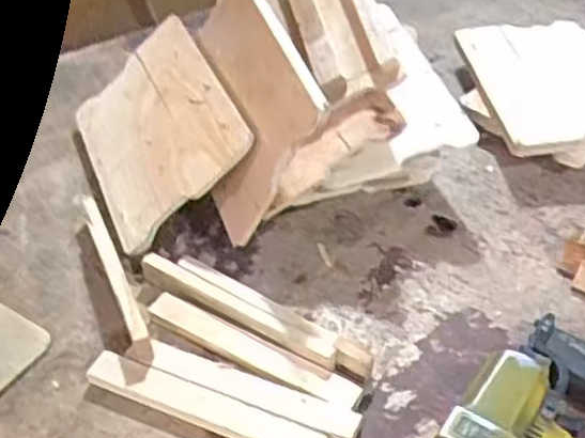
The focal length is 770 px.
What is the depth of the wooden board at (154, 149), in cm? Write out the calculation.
Edge pixels: (175, 16), (128, 255)
True size ≈ 29.5 cm
Apparent size = √((175 - 128)² + (255 - 16)²) = 244 px
Distance from the camera = focal length · true size / apparent size = 770 · 29.5 / 244 = 93.1 cm
